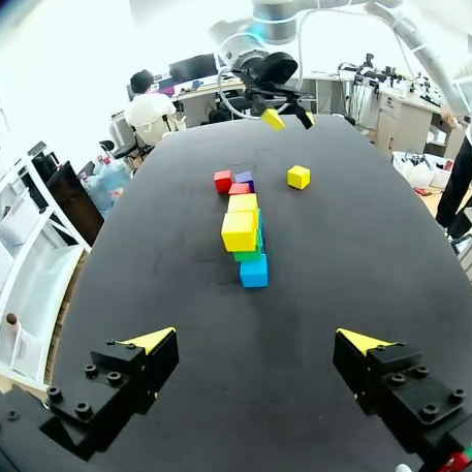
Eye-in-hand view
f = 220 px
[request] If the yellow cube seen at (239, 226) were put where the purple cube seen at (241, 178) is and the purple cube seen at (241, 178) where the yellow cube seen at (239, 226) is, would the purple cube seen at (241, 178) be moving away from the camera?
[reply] no
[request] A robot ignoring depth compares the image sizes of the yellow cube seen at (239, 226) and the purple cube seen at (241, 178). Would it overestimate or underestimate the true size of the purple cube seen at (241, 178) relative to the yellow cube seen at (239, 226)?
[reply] underestimate
